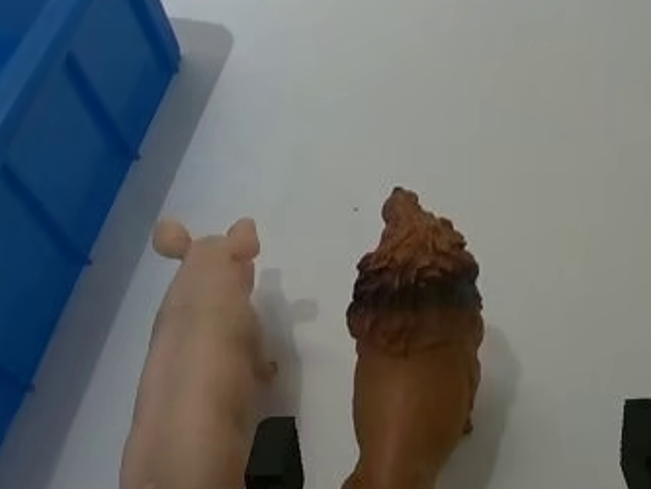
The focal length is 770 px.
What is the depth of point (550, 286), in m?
0.252
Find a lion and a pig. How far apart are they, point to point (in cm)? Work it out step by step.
Lion: at (413, 376), depth: about 17.7 cm
Pig: at (200, 376), depth: about 18.5 cm
Gap across the image: about 5.2 cm
Depth gap = 18.5 - 17.7 = 0.8 cm
Distance = sqrt(gap across the image^2 + depth gap^2) = sqrt(5.2^2 + 0.8^2) = 5.3 cm
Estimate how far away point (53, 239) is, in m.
0.245
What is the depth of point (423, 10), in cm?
33.2
